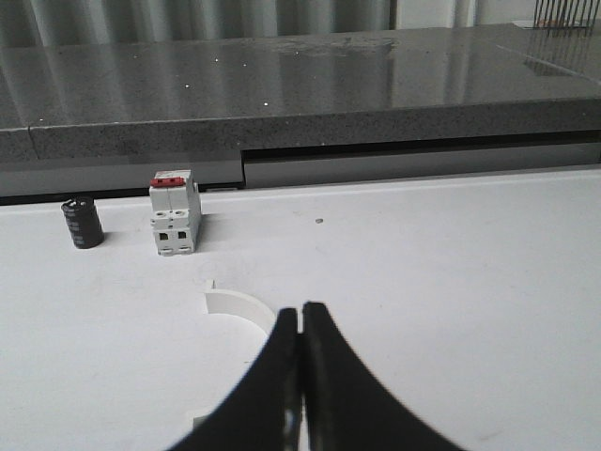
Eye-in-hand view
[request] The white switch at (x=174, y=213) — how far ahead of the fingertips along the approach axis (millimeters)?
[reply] Roughly 320 millimeters.
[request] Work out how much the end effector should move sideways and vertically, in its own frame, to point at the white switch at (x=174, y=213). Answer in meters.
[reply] The sideways and vertical offset from the gripper's axis to the white switch at (x=174, y=213) is 0.124 meters to the left and 0.085 meters down.
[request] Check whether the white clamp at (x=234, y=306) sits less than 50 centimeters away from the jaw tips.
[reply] Yes.
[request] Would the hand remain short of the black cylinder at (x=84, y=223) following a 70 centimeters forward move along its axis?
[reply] No.
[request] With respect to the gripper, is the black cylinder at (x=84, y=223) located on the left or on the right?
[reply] Left.
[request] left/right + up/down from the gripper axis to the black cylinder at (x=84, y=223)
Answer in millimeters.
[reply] Move 220 millimeters to the left and 101 millimeters down.
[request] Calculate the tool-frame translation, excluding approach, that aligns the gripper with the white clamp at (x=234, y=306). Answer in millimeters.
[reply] The sideways and vertical offset from the gripper's axis to the white clamp at (x=234, y=306) is 56 millimeters to the left and 132 millimeters down.
